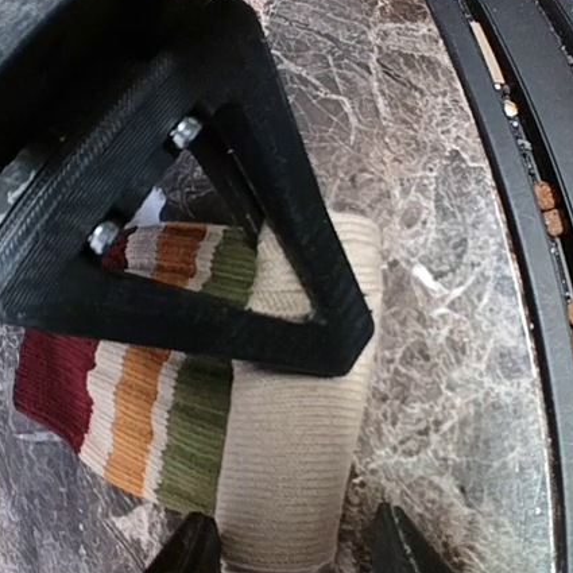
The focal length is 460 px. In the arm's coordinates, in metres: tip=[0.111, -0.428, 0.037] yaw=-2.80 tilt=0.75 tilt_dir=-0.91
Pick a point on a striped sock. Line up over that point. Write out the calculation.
Striped sock: at (283, 430)
Spot straight below the gripper: (303, 519)
Gap right in the picture ≈ -0.003 m
Gap up in the picture ≈ 0.021 m
Picture right, in the arm's axes = (cos(yaw), sin(yaw)) = (cos(-2.80), sin(-2.80)) = (-0.942, -0.335)
Picture up, in the arm's axes = (-sin(yaw), cos(yaw)) = (0.335, -0.942)
Move = gap right · picture right + gap up · picture up = -0.003 · (-0.942, -0.335) + 0.021 · (0.335, -0.942) = (0.010, -0.019) m
Target = tip + move = (0.111, -0.428) + (0.010, -0.019) = (0.121, -0.447) m
Length of the move = √(0.010² + (-0.019)²) = 0.021 m
Lined up to begin with (within 0.02 m)? 0.021 ≥ 0.02, so no
